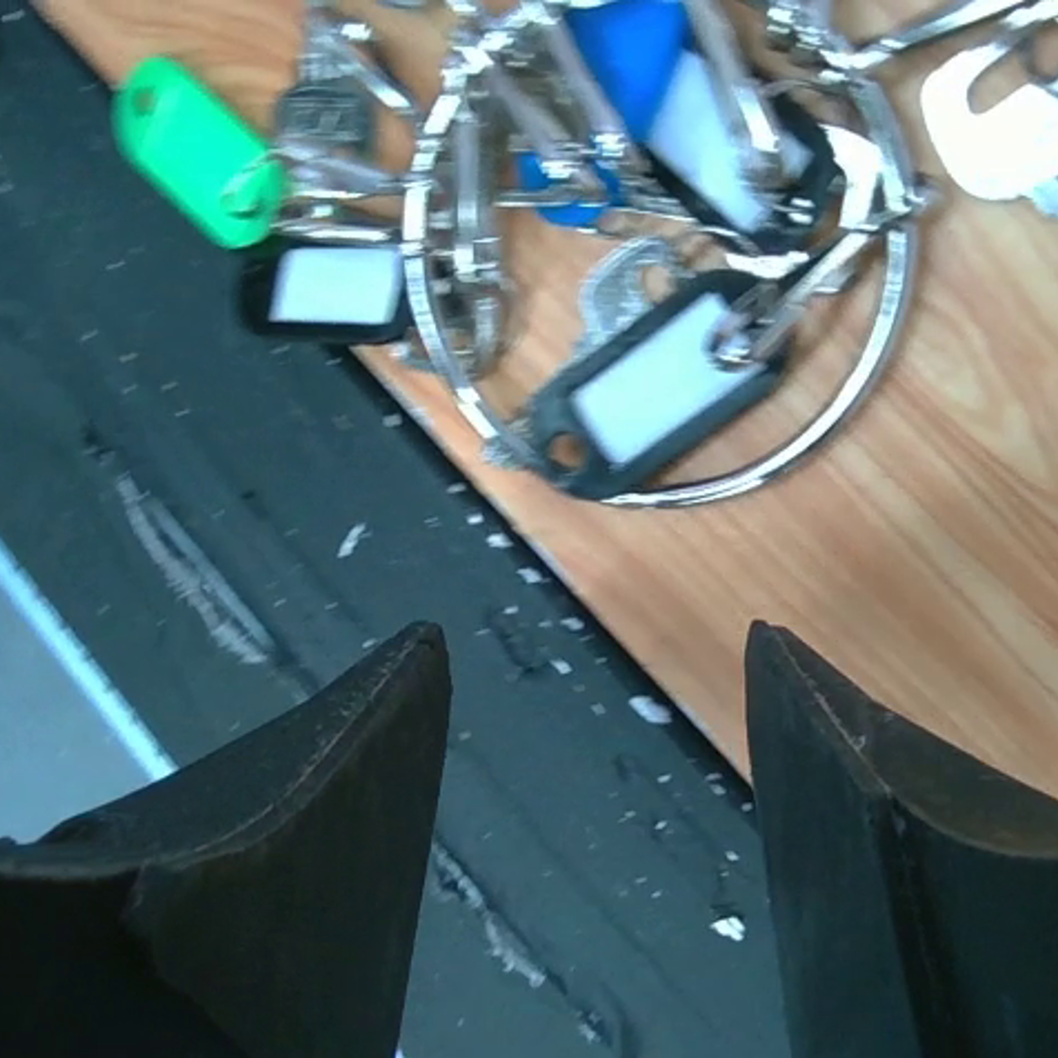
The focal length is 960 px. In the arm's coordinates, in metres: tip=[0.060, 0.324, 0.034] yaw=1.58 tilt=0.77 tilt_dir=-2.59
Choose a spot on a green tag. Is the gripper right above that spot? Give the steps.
Green tag: at (192, 143)
Where the gripper would land: (631, 597)
Offset right in the picture ≈ -0.093 m
Offset up in the picture ≈ 0.084 m
Picture right, in the arm's axes = (cos(yaw), sin(yaw)) = (cos(1.58), sin(1.58)) = (-0.009, 1.000)
Picture up, in the arm's axes = (-sin(yaw), cos(yaw)) = (-1.000, -0.009)
Move = offset right × picture right + offset up × picture up = -0.093 × (-0.009, 1.000) + 0.084 × (-1.000, -0.009) = (-0.083, -0.094) m
New position = tip + move = (0.060, 0.324) + (-0.083, -0.094) = (-0.023, 0.230) m
Distance to move = √((-0.083)² + (-0.094)²) = 0.125 m
Lined up (within 0.02 m)? 0.125 ≥ 0.02, so no
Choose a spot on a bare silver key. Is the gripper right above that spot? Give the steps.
Bare silver key: at (1034, 150)
Where the gripper would land: (631, 597)
Offset right in the picture ≈ 0.061 m
Offset up in the picture ≈ 0.070 m
Picture right, in the arm's axes = (cos(yaw), sin(yaw)) = (cos(1.58), sin(1.58)) = (-0.009, 1.000)
Picture up, in the arm's axes = (-sin(yaw), cos(yaw)) = (-1.000, -0.009)
Move = offset right × picture right + offset up × picture up = 0.061 × (-0.009, 1.000) + 0.070 × (-1.000, -0.009) = (-0.071, 0.060) m
New position = tip + move = (0.060, 0.324) + (-0.071, 0.060) = (-0.011, 0.384) m
Distance to move = √((-0.071)² + 0.060²) = 0.093 m
Lined up (within 0.02 m)? 0.093 ≥ 0.02, so no
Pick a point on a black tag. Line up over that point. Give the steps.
Black tag: at (643, 398)
Where the gripper would land: (631, 597)
Offset right in the picture ≈ 0.005 m
Offset up in the picture ≈ 0.036 m
Picture right, in the arm's axes = (cos(yaw), sin(yaw)) = (cos(1.58), sin(1.58)) = (-0.009, 1.000)
Picture up, in the arm's axes = (-sin(yaw), cos(yaw)) = (-1.000, -0.009)
Move = offset right × picture right + offset up × picture up = 0.005 × (-0.009, 1.000) + 0.036 × (-1.000, -0.009) = (-0.036, 0.005) m
New position = tip + move = (0.060, 0.324) + (-0.036, 0.005) = (0.024, 0.329) m
Distance to move = √((-0.036)² + 0.005²) = 0.036 m
Lined up already (within 0.02 m)? 0.036 ≥ 0.02, so no
